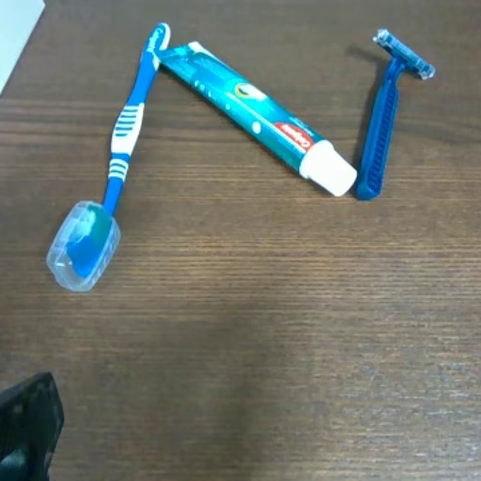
(1) Does reaching the blue razor located at [408, 60] mean moving the hand left or right?
Solution: Right.
(2) I need the approach-axis distance from the fingertips to the blue razor located at [408, 60].
Solution: ~22 cm.
(3) Give the vertical distance between the gripper's pointing direction and the blue razor located at [408, 60] in the hand-mounted camera view.
Solution: 6 cm up.
